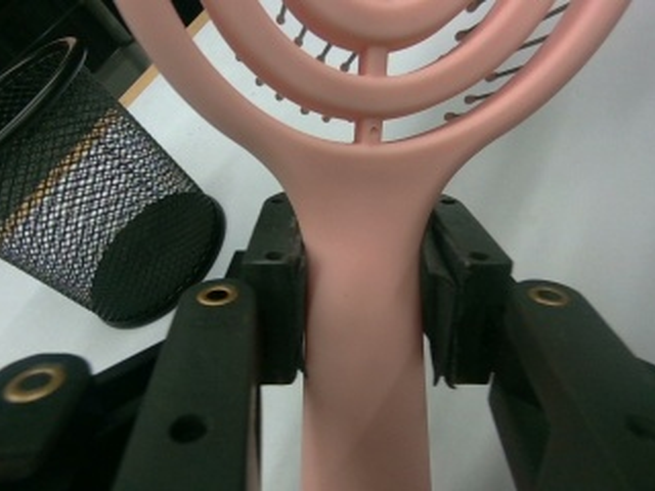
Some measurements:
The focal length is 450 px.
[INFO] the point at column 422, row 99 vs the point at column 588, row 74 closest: The point at column 422, row 99.
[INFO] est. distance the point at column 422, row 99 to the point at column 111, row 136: 13.8 centimetres.
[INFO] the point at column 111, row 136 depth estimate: 17.3 centimetres.
